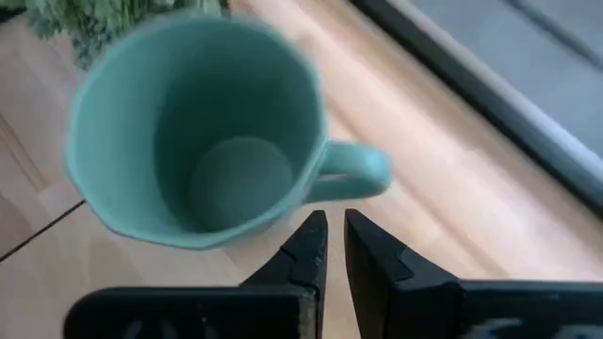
From the lens, the teal-green mug located at (203, 132) is about 0.16 metres away.
From the lens, point (144, 185) is about 0.13 metres away.
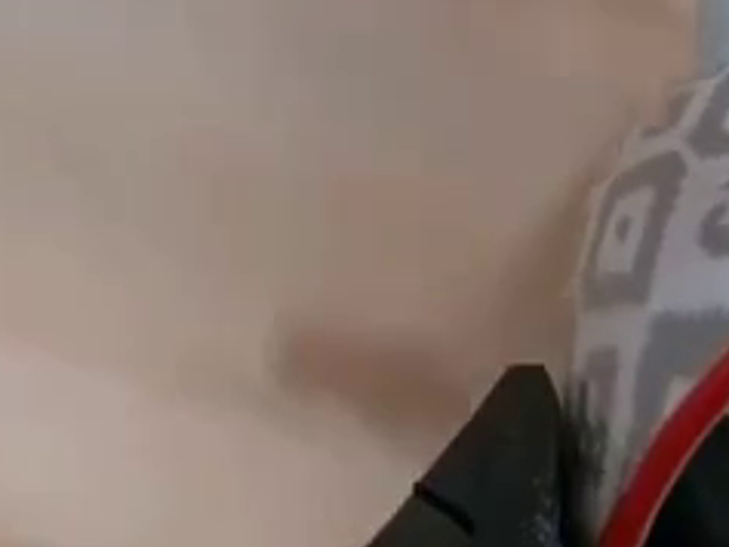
From the lens, point (715, 342) is about 0.07 metres away.
From the lens, point (124, 204) is about 0.18 metres away.
